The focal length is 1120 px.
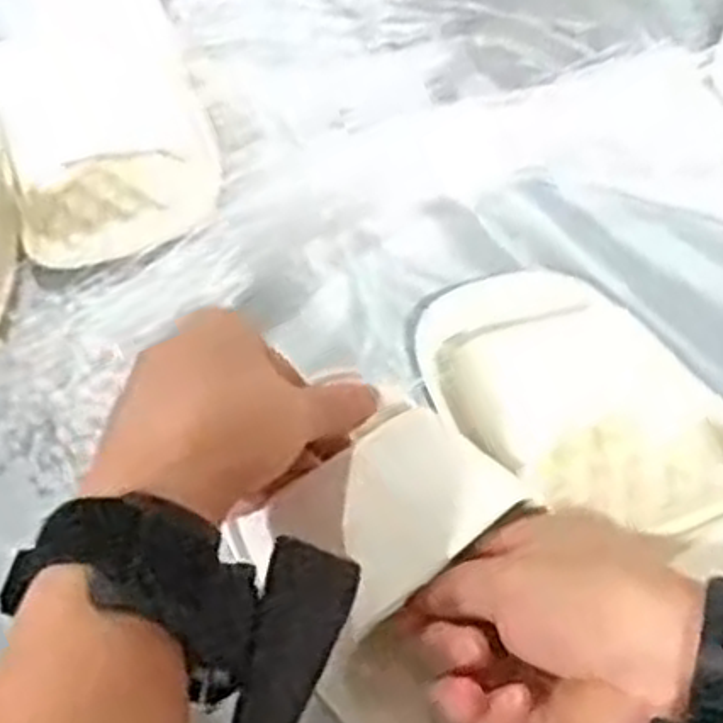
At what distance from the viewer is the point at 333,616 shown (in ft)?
1.15

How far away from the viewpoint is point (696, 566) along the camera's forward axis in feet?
1.44

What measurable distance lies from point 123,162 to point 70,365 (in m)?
0.14

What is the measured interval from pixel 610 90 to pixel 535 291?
165mm

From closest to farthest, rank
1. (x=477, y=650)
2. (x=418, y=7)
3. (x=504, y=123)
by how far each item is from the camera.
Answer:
(x=477, y=650) → (x=504, y=123) → (x=418, y=7)

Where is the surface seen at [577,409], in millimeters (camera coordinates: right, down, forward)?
(95, 21, 484)

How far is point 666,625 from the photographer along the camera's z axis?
0.32m

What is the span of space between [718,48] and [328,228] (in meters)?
0.26

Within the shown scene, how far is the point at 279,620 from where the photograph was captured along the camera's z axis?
0.34m

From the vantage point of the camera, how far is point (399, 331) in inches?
20.92

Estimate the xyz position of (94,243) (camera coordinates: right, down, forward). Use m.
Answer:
(-0.124, -0.054, 0.562)

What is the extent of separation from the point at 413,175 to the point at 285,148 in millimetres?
70

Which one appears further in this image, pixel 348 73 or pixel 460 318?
pixel 348 73

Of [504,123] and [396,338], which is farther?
[504,123]

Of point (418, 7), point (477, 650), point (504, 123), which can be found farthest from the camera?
point (418, 7)

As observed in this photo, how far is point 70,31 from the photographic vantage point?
670 millimetres

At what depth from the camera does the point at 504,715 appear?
13.43 inches

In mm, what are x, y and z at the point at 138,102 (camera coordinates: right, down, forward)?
(-114, -133, 630)

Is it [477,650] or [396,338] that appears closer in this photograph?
[477,650]

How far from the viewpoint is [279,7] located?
0.69 m

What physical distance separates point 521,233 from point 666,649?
0.30m

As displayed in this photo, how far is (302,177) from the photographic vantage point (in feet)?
1.96

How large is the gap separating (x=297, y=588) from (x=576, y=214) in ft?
0.99
